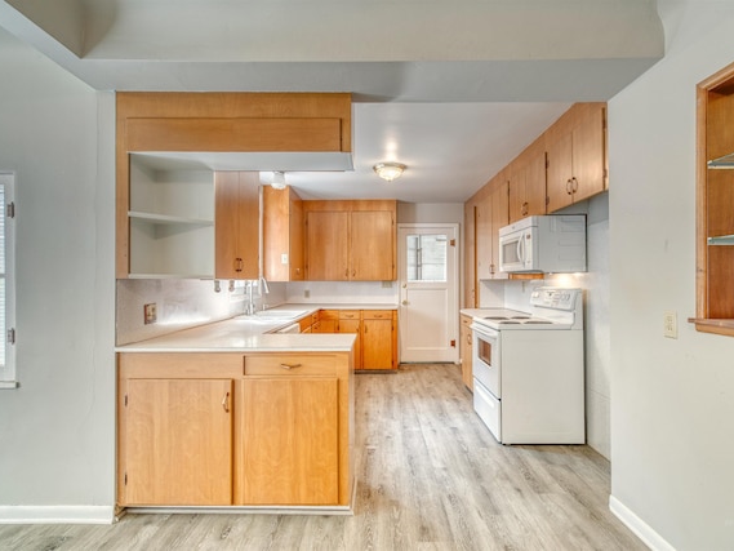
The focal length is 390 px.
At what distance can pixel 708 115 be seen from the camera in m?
1.43

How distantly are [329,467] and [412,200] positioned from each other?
13.6 feet

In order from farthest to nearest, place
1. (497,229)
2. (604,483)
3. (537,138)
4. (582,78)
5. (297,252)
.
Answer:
(297,252) → (497,229) → (537,138) → (604,483) → (582,78)

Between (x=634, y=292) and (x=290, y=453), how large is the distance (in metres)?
1.88

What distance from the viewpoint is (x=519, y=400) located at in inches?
114

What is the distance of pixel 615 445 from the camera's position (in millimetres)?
1995

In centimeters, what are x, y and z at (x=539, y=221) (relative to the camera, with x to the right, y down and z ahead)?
(132, -42, 293)

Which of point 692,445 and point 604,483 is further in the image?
point 604,483

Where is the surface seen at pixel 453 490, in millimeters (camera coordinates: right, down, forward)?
(508, 1262, 2257)

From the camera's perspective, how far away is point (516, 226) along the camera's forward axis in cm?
325

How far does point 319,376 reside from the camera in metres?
2.00

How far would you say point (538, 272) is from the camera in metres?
3.14

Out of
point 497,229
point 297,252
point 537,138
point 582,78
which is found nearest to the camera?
point 582,78

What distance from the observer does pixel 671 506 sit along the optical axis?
1.60 metres

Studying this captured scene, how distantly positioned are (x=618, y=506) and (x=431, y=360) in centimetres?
362

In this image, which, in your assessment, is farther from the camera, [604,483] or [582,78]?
[604,483]

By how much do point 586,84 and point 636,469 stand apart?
6.09 ft

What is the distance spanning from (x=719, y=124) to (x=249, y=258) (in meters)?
2.63

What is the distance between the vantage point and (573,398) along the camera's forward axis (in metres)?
2.86

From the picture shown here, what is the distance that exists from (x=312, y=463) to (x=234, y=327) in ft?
4.27

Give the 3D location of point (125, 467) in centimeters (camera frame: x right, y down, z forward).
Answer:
(-124, 99, 201)

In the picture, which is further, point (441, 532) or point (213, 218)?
point (213, 218)

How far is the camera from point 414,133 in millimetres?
2929
